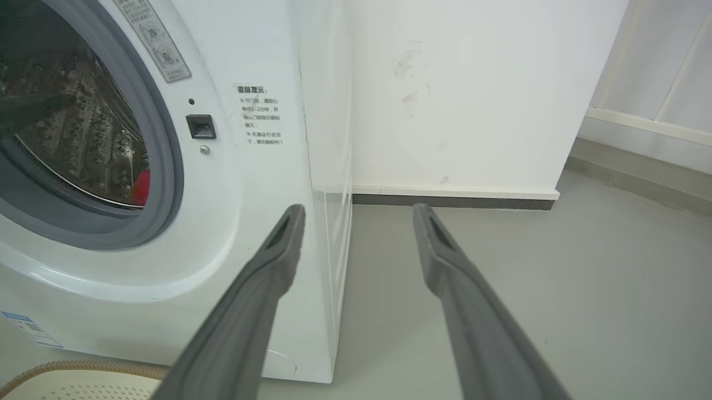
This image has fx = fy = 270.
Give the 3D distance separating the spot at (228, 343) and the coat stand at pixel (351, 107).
Not found.

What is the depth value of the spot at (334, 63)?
38.1 cm.

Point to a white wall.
(473, 100)

